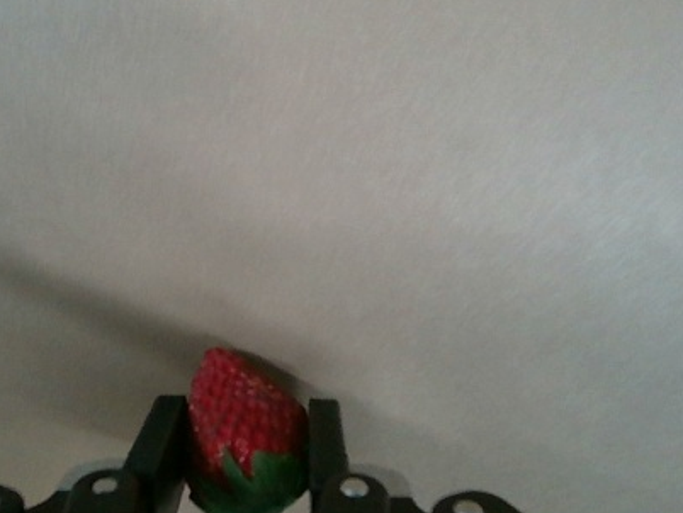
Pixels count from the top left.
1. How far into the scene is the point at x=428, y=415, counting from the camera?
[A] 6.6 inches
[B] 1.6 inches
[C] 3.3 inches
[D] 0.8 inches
[A]
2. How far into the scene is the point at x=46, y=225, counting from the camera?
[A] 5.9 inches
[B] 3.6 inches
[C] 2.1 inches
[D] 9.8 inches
[A]
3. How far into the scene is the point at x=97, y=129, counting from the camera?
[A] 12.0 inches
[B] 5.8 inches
[B]
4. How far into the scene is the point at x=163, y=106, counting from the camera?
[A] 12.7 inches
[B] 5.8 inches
[B]
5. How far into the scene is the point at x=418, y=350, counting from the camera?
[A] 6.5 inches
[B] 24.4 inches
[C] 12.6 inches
[A]
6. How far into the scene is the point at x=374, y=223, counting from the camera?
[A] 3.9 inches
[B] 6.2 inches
[B]
